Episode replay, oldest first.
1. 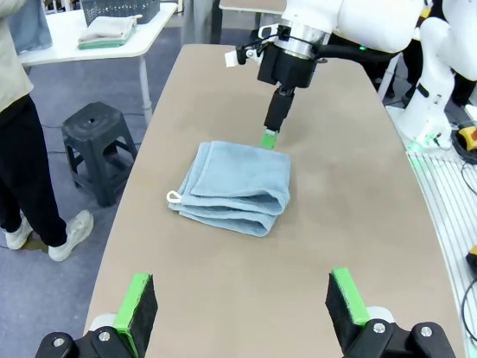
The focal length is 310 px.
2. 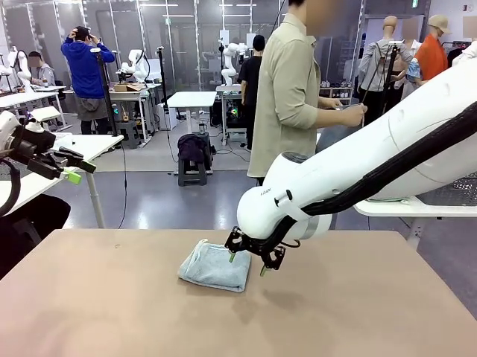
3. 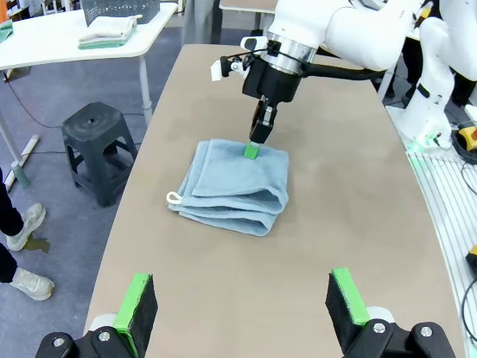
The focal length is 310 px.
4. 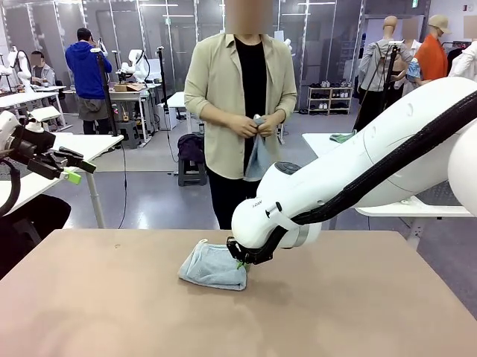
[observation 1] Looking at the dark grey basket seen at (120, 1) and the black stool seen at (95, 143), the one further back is the black stool.
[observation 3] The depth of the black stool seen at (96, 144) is 132 centimeters.
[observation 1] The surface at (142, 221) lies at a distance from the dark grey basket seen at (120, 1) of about 99 centimeters.
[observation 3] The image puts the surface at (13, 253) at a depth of 132 centimeters.
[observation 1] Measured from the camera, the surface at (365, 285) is 45 centimeters away.
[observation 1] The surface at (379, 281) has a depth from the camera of 45 centimeters.
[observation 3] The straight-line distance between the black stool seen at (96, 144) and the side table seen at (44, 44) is 51 centimeters.
